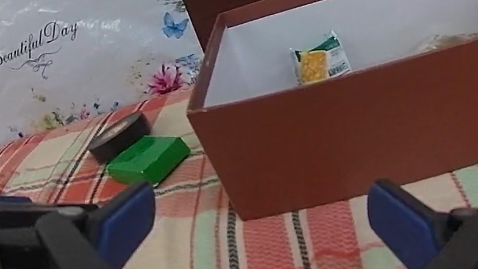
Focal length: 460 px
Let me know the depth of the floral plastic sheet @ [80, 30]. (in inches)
Roughly 21.7 in.
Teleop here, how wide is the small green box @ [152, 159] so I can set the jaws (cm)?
Maybe 7.0 cm.
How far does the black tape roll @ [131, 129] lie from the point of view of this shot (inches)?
Somewhere near 17.4 in.
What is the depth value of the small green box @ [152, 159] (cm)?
The depth is 39.6 cm.
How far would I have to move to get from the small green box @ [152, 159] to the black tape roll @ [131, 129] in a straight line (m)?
I'd say 0.060 m.
